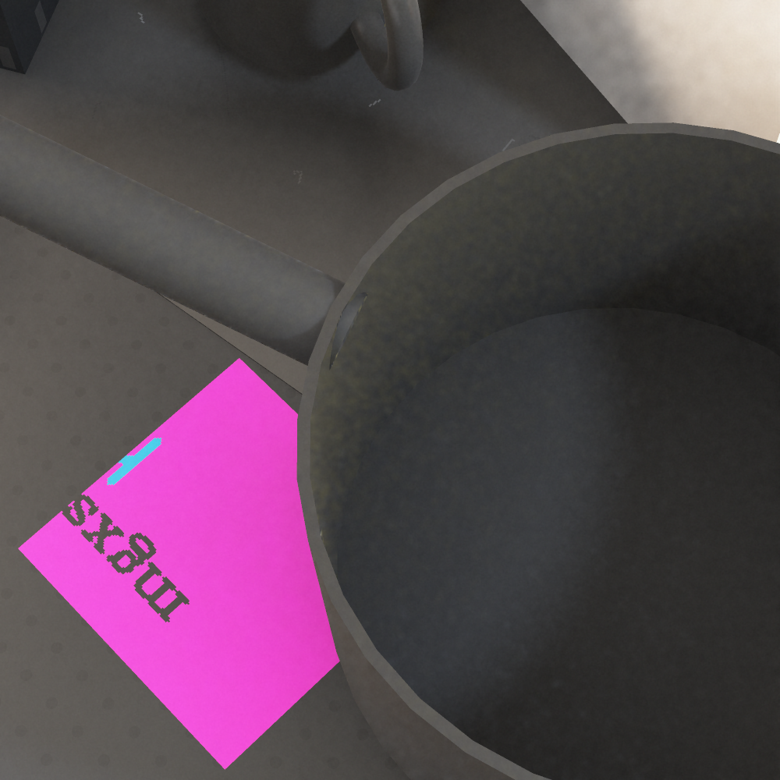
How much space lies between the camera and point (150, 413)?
1.673 ft

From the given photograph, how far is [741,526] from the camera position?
489 mm

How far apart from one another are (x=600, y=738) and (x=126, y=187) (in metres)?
0.188

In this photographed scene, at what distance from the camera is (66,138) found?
0.547 meters

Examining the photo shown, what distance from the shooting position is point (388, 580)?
1.587 feet

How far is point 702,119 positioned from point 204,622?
19.9 cm

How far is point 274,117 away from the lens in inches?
21.62

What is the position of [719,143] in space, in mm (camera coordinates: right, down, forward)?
(81, -60, 435)

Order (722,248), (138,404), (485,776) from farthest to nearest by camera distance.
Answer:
1. (138,404)
2. (722,248)
3. (485,776)

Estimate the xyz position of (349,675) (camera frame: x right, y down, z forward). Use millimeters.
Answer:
(-10, 72, 445)

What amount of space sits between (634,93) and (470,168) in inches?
4.68

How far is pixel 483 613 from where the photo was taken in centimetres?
48.0

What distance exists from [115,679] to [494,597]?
105 millimetres

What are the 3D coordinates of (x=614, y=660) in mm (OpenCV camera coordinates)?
(60, 72, 474)

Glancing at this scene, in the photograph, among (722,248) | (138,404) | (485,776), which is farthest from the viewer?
(138,404)

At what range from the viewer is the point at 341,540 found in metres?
0.489

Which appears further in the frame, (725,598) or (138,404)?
(138,404)

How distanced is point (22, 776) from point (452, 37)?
0.855 feet

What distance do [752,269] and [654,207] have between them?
0.118ft

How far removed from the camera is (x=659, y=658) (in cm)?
47.4

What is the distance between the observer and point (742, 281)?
488 millimetres
